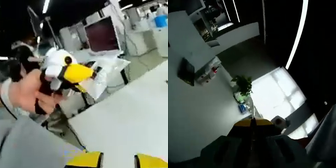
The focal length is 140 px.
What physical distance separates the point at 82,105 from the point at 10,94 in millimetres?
1777

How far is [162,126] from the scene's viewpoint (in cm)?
34.0

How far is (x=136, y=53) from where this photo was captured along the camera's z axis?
11.988ft

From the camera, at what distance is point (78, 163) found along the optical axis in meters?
0.086

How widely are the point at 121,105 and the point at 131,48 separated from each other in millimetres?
3567

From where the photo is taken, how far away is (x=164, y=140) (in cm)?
29.4

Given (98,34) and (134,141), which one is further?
(98,34)

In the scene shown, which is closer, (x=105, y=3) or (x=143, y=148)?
(x=143, y=148)

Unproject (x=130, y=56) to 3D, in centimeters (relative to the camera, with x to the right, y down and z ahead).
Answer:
(135.6, -84.2, 395.4)

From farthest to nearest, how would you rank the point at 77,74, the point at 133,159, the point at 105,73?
the point at 133,159
the point at 77,74
the point at 105,73

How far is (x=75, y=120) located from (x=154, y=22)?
3.018 metres

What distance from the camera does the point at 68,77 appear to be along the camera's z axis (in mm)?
220

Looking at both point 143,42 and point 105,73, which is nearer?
point 105,73

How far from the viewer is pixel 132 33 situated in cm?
347.8

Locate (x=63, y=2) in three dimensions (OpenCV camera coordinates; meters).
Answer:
(-0.207, -0.677, 1.034)

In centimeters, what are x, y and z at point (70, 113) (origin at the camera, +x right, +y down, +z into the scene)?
(-20.4, 42.6, 204.8)

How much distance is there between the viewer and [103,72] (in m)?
0.185

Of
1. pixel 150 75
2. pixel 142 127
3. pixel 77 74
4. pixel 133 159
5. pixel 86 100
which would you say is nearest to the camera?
pixel 77 74

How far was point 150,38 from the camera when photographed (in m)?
3.451

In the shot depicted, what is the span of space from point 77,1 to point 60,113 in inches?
60.34

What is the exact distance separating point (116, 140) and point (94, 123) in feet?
0.475

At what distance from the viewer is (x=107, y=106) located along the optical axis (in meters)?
0.583

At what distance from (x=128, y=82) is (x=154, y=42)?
316.2 cm
